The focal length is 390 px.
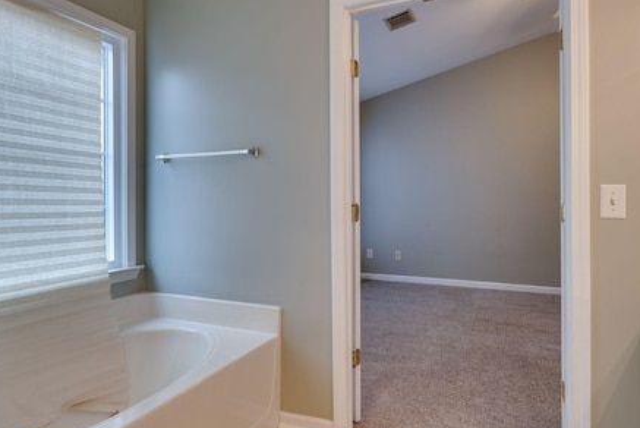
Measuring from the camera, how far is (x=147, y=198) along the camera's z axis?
7.52ft

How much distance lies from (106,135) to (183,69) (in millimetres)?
572

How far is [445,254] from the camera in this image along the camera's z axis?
4.81m

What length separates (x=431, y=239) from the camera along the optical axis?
4877 millimetres

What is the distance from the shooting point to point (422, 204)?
4894 millimetres

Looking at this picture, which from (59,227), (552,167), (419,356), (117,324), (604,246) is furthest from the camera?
(552,167)

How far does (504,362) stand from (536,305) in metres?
1.57

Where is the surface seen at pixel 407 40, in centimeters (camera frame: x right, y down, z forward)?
(80, -159, 347)

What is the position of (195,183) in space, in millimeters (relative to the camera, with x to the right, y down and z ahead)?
(-687, -172, 2138)

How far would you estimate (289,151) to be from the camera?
6.26 ft

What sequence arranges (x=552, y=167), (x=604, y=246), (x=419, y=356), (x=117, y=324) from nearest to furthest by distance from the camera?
(x=604, y=246), (x=117, y=324), (x=419, y=356), (x=552, y=167)

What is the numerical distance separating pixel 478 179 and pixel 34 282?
4310 millimetres

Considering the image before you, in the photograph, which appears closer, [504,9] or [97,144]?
[97,144]

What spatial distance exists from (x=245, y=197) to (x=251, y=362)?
79 cm

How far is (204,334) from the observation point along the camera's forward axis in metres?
2.01

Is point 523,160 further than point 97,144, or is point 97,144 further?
point 523,160

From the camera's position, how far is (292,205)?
192 centimetres

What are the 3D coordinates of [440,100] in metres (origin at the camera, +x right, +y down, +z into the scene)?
(1.47, -1.40, 4.70)

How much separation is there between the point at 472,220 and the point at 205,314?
354cm

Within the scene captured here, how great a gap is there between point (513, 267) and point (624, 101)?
3.48m

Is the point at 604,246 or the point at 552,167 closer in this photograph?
the point at 604,246

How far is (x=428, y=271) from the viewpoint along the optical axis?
493 cm

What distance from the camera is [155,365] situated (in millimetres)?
2084
